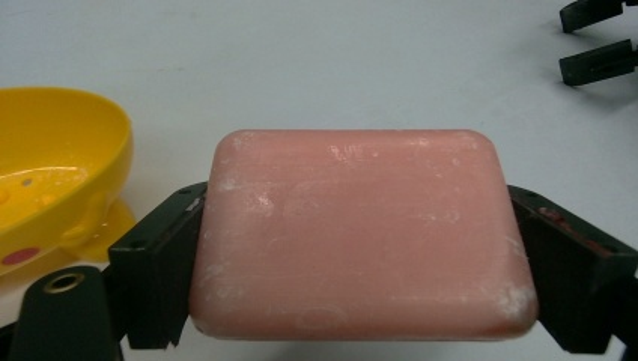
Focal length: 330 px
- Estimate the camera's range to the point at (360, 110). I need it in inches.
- 8.7 in
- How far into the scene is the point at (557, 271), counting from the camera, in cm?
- 7.0 cm
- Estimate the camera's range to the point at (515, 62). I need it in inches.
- 10.5 in
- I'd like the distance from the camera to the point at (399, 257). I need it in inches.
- 2.8 in
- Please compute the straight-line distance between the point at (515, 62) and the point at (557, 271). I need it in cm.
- 25.4 cm
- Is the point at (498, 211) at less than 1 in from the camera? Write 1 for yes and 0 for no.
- 0
